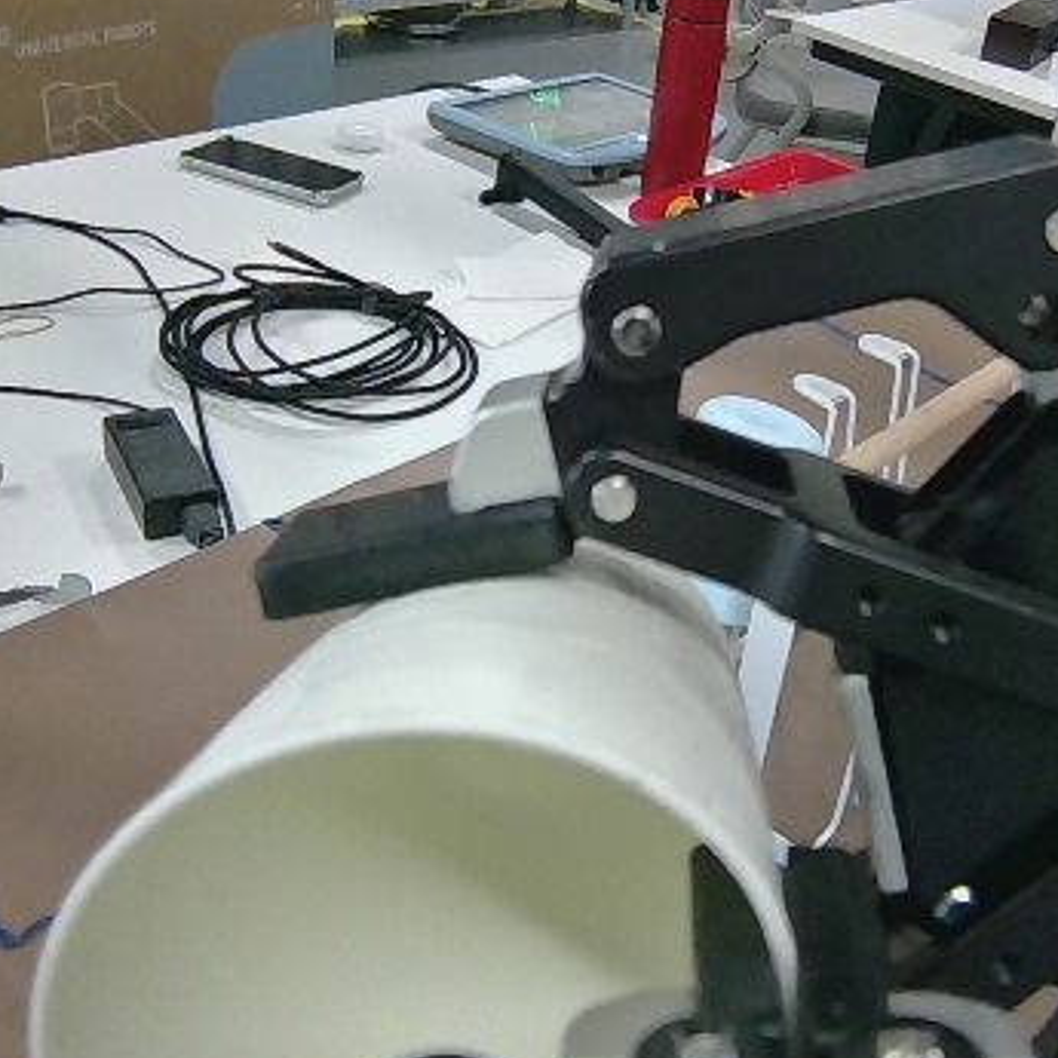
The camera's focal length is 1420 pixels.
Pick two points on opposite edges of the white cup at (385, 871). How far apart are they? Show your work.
Physical size ≈ 7.7 cm
Edges: (40, 969), (754, 767)
Apparent size = √((754 − 40)² + (969 − 767)²) = 742 px
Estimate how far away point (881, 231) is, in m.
0.150
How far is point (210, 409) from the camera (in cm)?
99.3
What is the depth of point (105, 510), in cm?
87.7
